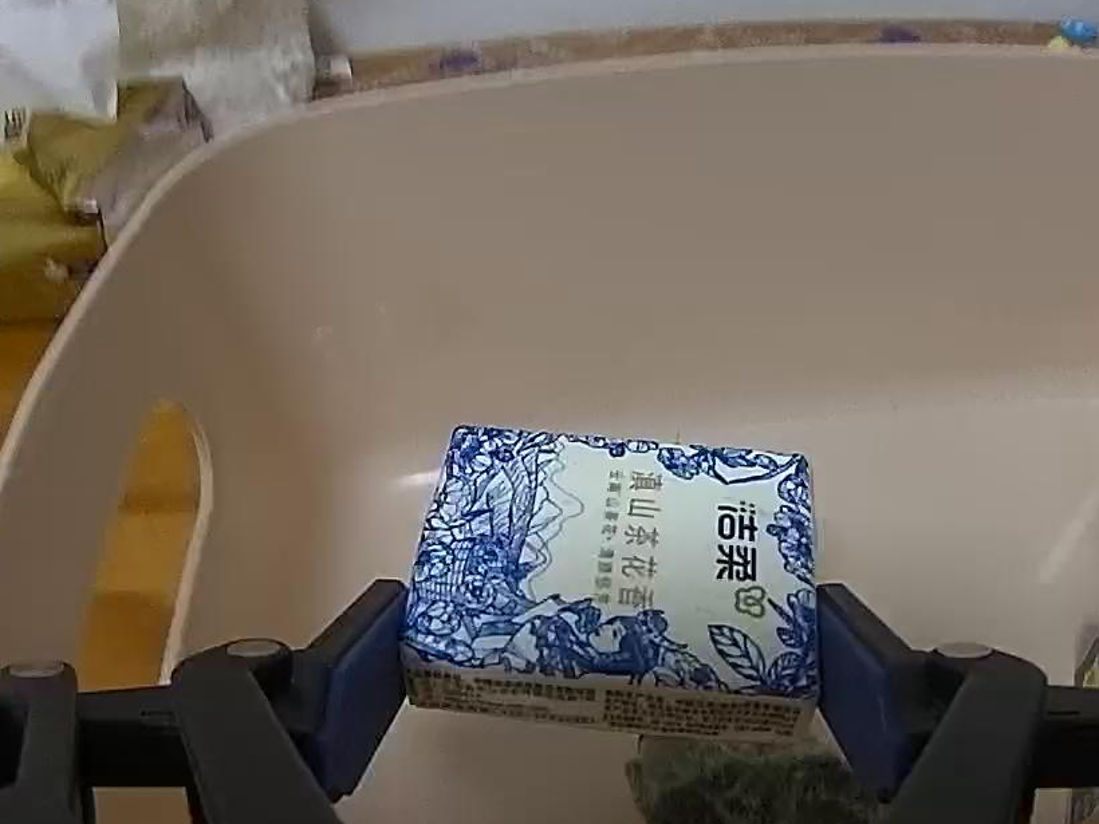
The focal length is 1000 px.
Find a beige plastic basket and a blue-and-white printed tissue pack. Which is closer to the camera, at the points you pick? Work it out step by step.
Beige plastic basket: pixel (1031, 296), depth ≈ 26.3 cm
Blue-and-white printed tissue pack: pixel (585, 580), depth ≈ 13.8 cm
Compare the depths: 13.8 < 26.3
Answer: blue-and-white printed tissue pack
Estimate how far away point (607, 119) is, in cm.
22.3
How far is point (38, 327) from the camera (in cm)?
34.5
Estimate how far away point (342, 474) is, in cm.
25.9
